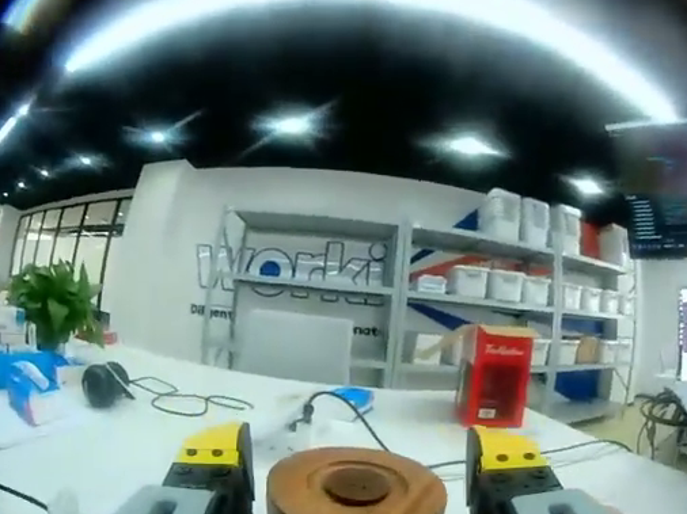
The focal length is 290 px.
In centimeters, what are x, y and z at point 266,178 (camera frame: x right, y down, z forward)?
(-83.4, -86.4, 296.6)

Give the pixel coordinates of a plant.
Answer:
(54,322)

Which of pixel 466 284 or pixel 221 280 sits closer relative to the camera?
pixel 466 284

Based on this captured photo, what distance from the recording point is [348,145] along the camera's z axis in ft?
9.131

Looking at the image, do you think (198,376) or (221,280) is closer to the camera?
(198,376)

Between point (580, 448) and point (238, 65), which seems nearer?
point (580, 448)

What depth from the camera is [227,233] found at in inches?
109.52

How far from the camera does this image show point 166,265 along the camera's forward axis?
8.719 ft

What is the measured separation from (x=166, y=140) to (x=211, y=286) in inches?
74.22

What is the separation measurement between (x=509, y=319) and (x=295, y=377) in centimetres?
241.8

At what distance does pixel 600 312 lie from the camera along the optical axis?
78.09 inches

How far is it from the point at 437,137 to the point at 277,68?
158.3 cm

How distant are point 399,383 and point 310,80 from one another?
8.307 ft

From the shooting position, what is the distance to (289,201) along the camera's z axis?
2895 millimetres

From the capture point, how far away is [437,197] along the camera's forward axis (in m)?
2.907

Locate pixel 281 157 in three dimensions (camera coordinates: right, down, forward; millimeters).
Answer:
(-695, -1113, 3027)

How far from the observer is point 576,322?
7.570 ft

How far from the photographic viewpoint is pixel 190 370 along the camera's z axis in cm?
86.7

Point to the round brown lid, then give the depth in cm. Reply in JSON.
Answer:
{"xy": [356, 507], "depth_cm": 7.5}
